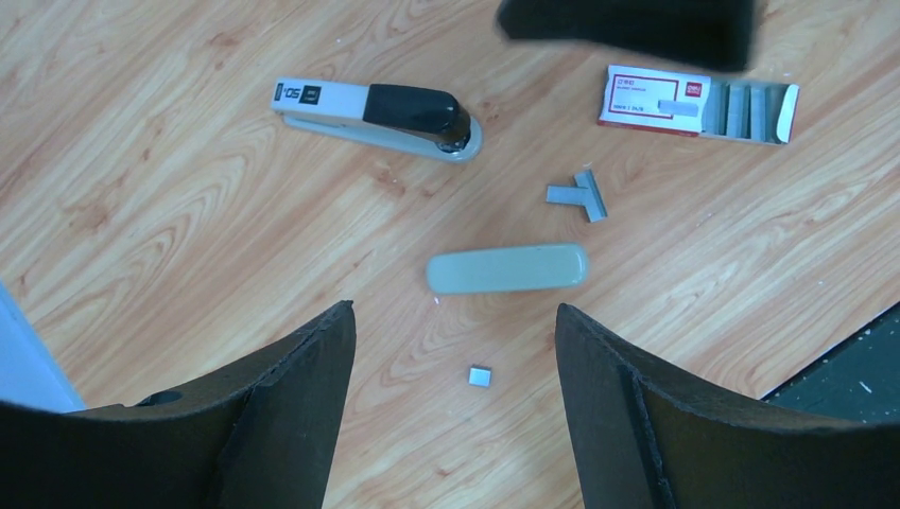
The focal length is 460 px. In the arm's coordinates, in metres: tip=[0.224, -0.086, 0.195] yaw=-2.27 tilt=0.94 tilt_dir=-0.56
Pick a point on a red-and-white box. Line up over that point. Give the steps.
Red-and-white box: at (655, 100)
Where the gripper would land: (500, 293)
Offset right in the picture ≈ 0.105 m
Offset up in the picture ≈ 0.133 m
Picture right, in the arm's axes = (cos(yaw), sin(yaw)) = (cos(-2.27), sin(-2.27)) = (-0.644, -0.765)
Picture up, in the arm's axes = (-sin(yaw), cos(yaw)) = (0.765, -0.644)
Move = offset right × picture right + offset up × picture up = 0.105 × (-0.644, -0.765) + 0.133 × (0.765, -0.644) = (0.034, -0.166) m
Goal = tip + move = (0.224, -0.086) + (0.034, -0.166) = (0.258, -0.252) m
Distance to move = √(0.034² + (-0.166)²) = 0.169 m
Lined up already (within 0.02 m)? 0.169 ≥ 0.02, so no
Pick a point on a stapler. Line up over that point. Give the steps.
Stapler: at (371, 106)
Where the gripper would land: (500, 293)
Offset right in the picture ≈ -0.079 m
Offset up in the picture ≈ 0.120 m
Picture right, in the arm's axes = (cos(yaw), sin(yaw)) = (cos(-2.27), sin(-2.27)) = (-0.644, -0.765)
Picture up, in the arm's axes = (-sin(yaw), cos(yaw)) = (0.765, -0.644)
Move = offset right × picture right + offset up × picture up = -0.079 × (-0.644, -0.765) + 0.120 × (0.765, -0.644) = (0.143, -0.017) m
Goal = tip + move = (0.224, -0.086) + (0.143, -0.017) = (0.367, -0.103) m
Distance to move = √(0.143² + (-0.017)²) = 0.144 m
Lined up already (within 0.02 m)? 0.144 ≥ 0.02, so no
